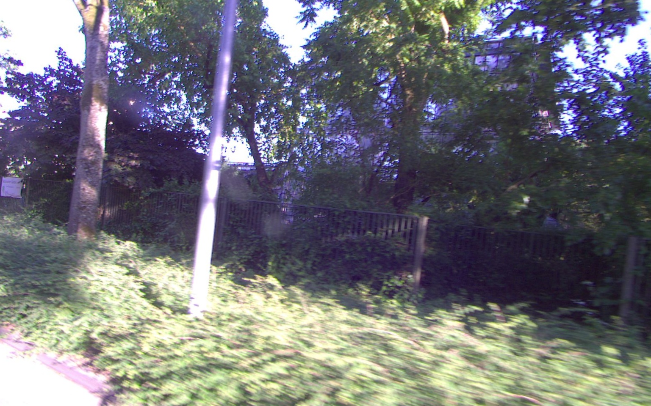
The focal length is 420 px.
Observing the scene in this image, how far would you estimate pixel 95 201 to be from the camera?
6.63 m

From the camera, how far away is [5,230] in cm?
742

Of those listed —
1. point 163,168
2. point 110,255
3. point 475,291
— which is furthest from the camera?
point 163,168

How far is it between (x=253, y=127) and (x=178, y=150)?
2.68 meters

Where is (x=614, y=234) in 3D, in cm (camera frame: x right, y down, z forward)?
(430, 45, 623)

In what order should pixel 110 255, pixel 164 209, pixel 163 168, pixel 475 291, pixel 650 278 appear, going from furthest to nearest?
pixel 163 168 → pixel 164 209 → pixel 475 291 → pixel 650 278 → pixel 110 255

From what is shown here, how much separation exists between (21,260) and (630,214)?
912cm

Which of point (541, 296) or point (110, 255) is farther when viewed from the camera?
point (541, 296)

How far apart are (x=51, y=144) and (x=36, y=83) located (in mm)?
2832

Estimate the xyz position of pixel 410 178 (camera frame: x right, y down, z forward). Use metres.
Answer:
(2.88, -0.79, 14.35)

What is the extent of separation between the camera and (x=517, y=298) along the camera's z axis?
28.0 ft

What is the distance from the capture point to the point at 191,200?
11.0 m

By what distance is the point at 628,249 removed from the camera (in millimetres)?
6177

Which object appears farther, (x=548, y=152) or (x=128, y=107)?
(x=128, y=107)

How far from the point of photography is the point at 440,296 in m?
8.75

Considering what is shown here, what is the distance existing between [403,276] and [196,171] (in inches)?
401

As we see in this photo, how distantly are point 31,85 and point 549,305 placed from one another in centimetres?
1678

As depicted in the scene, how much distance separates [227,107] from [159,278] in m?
2.41

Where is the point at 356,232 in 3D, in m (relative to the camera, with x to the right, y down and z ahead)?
(0.68, 0.64, 9.21)

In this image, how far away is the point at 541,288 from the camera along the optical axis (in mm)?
8229

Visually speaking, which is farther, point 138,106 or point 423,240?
point 138,106

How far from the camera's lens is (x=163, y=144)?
562 inches

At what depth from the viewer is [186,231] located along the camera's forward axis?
10863 millimetres
